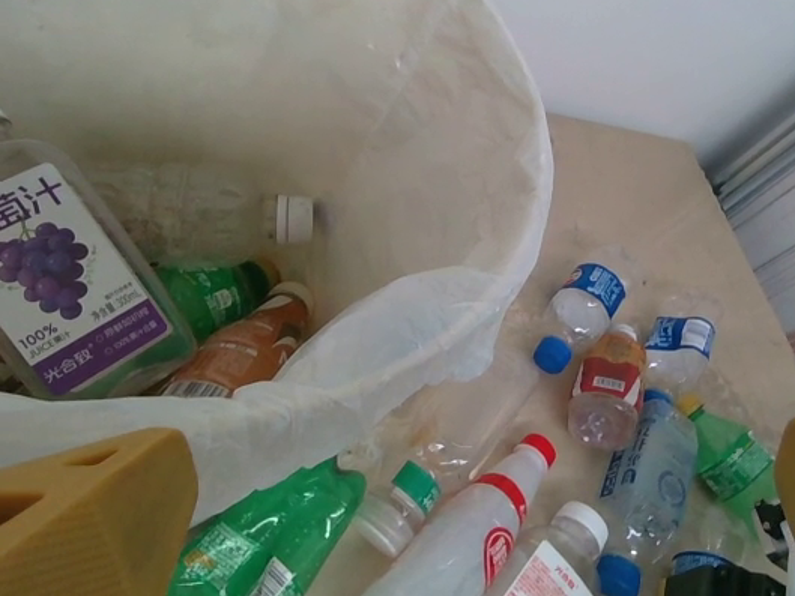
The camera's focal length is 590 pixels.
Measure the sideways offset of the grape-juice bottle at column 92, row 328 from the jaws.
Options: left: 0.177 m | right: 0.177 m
left: 0.177 m
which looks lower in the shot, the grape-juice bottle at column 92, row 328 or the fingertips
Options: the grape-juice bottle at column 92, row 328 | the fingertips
the fingertips
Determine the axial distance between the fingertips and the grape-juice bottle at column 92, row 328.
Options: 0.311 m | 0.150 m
0.150 m
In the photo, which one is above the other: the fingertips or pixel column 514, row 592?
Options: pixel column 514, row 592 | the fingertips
the fingertips
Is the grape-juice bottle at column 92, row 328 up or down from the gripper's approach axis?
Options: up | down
down
